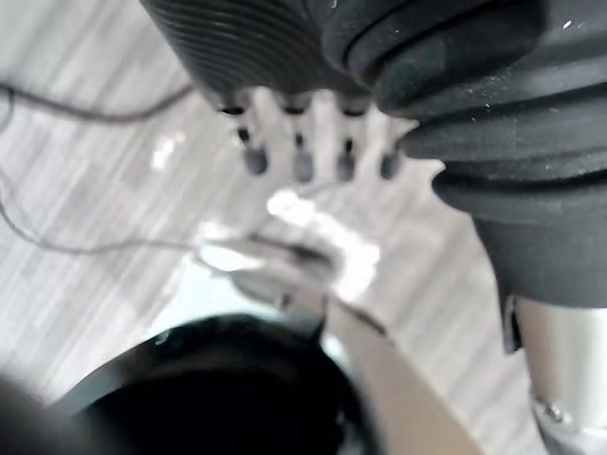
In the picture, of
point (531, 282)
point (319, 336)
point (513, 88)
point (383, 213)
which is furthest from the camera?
point (383, 213)

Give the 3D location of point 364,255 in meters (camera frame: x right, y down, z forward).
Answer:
(0.106, 0.038, 0.569)

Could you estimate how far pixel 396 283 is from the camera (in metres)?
0.575

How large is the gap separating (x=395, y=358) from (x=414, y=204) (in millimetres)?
442

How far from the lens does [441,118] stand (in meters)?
0.060

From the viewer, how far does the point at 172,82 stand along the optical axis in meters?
0.538

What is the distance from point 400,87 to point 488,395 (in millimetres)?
740

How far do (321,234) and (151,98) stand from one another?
41.5 cm

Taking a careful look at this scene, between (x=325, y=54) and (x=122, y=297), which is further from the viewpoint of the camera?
(x=122, y=297)

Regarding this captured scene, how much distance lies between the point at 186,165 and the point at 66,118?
0.796 feet

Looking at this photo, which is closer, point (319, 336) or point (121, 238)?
point (319, 336)

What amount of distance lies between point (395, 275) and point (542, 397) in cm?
49.3

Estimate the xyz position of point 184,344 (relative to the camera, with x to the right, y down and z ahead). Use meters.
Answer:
(-0.084, 0.071, 0.187)

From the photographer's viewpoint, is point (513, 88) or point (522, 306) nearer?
point (513, 88)

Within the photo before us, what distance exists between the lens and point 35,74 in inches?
20.95

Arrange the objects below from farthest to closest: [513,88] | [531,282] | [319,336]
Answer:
1. [319,336]
2. [531,282]
3. [513,88]

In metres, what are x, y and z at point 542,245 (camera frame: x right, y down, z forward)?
(0.050, 0.002, 0.062)

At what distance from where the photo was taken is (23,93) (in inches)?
21.06

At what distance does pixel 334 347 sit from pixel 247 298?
0.071m

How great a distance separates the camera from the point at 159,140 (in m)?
0.548

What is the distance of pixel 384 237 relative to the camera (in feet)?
1.861

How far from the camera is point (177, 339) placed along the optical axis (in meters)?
0.189

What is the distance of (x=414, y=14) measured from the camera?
52mm
